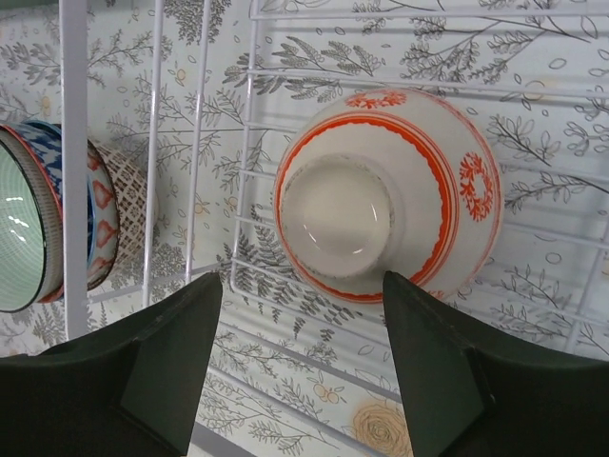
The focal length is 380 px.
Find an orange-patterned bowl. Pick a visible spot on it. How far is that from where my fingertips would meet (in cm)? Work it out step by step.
Where the fingertips would meet: at (301, 280), depth: about 14.9 cm
Orange-patterned bowl: at (387, 183), depth: about 12.8 cm
Ahead = object depth - fingertip depth = 12.8 - 14.9 = -2.1 cm
Right of the fingertips: about 3.0 cm
Down from the fingertips: about -3.6 cm
Total distance = sqrt(ahead^2 + right^2 + down^2) = sqrt((-2.1)^2 + 3.0^2 + (-3.6)^2) = 5.1 cm
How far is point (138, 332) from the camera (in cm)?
8.6
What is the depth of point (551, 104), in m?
0.172
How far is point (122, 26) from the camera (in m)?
0.285
